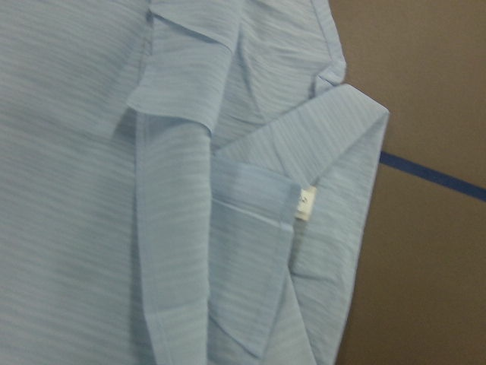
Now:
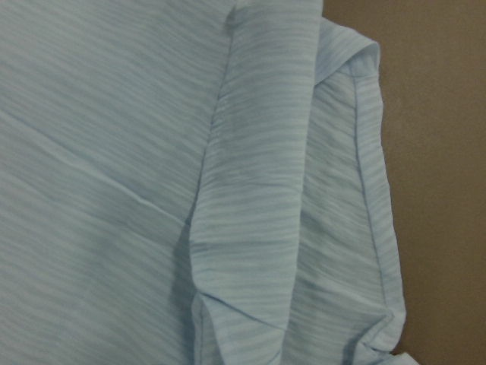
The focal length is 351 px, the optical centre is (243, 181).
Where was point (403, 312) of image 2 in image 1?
[344, 62]
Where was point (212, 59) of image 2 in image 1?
out of view
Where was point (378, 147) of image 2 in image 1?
out of view
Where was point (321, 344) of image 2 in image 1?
[293, 82]
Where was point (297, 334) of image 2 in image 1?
[276, 77]
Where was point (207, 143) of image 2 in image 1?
out of view
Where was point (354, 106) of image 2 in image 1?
out of view
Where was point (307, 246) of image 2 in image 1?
[275, 26]
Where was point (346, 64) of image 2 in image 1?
out of view
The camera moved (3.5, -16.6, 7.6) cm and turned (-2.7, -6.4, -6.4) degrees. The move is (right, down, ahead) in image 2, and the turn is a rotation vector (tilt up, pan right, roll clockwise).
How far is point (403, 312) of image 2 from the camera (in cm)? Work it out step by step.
In image 1: (344, 62)
Lens distortion: small
With the camera's turn undone = (344, 62) rotated by (2.7, 6.4, 6.4) degrees = (405, 53)
Shift in y = 53 - 312 = -259 px
Pixels from centre = 53 - 181 = -128 px
Depth = (focal length * move down - pixels from centre * move ahead) / shift = (351 * (-16.6) - (-128) * 7.6) / (-259) = (-5826.6 - (-972.8)) / (-259) = -4853.8 / (-259) = 18.7 cm
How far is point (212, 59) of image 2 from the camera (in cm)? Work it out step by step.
In image 1: out of view, so can't triangulate
Estimated depth ≈ 20.8 cm
